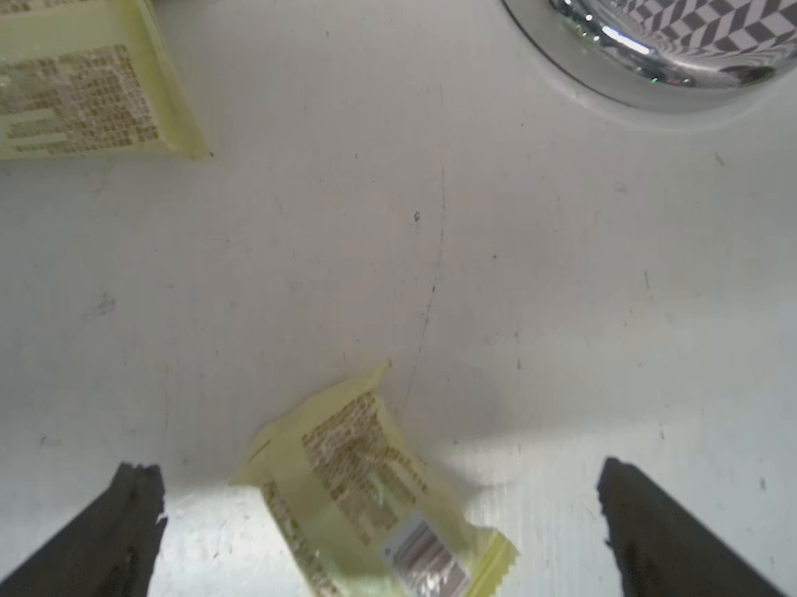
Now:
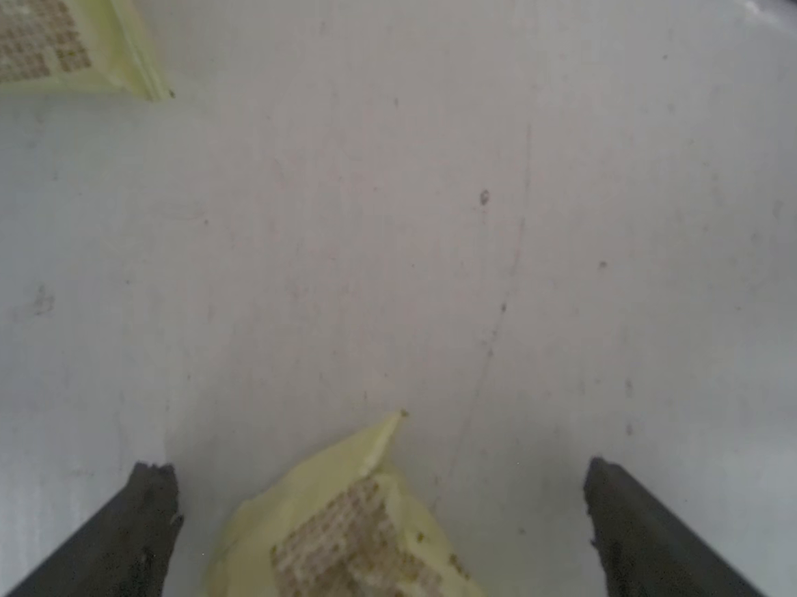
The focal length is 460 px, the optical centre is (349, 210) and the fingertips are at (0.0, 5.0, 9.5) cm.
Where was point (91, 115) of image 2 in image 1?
[145, 171]
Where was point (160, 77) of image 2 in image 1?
[202, 144]
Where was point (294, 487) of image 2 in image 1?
[310, 407]
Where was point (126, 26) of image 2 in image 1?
[180, 111]
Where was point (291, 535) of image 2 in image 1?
[317, 427]
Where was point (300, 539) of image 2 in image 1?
[324, 429]
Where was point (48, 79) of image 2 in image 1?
[129, 146]
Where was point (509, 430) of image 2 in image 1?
[442, 372]
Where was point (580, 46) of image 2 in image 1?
[471, 118]
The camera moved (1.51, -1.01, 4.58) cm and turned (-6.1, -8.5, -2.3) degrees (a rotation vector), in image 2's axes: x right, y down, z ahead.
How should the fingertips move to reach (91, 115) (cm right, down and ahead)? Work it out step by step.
Same point in image 1: (145, 171)
Lens distortion: small
With the camera's turn undone = (145, 171) rotated by (6.1, 8.5, 2.3) degrees = (222, 118)
Parallax in x = 222 - 91 = 131 px
Pixels from centre = 222 - 349 = -127 px
Depth = (focal length * move right - pixels from centre * move ahead) / parallax = (460 * 1.51 - (-127) * 4.58) / 131 = (694.6 - (-581.66)) / 131 = 1276.26 / 131 = 9.7 cm
Right of the camera = (x - centre x) * depth / focal length = (91 - 349) * 9.7 / 460 = -5.4 cm
Down from the camera = (y - centre y) * depth / focal length = (115 - 210) * 9.7 / 460 = -2.0 cm
From the fingertips = (right, down, depth) - fingertips = (-5.4, -2.0, 9.7) - (0.0, 5.0, 9.5) = (-5.4, -7.0, 0.2) cm
Would closing now pinch that exact spot? no
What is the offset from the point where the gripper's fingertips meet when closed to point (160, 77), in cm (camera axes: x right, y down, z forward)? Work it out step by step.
Same point in image 1: (202, 144)
Lens distortion: small
With the camera's turn undone = (202, 144) rotated by (6.1, 8.5, 2.3) degrees = (276, 92)
Parallax in x = 276 - 160 = 116 px
Pixels from centre = 276 - 349 = -73 px
Depth = (focal length * move right - pixels from centre * move ahead) / parallax = (460 * 1.51 - (-73) * 4.58) / 116 = (694.6 - (-334.34)) / 116 = 1028.94 / 116 = 8.9 cm
Right of the camera ~ -3.7 cm
Down from the camera ~ -2.4 cm
From the fingertips = (right, down, depth) - fingertips = (-3.7, -2.4, 8.9) - (0.0, 5.0, 9.5) = (-3.7, -7.4, -0.6) cm
Would closing now pinch that exact spot? no
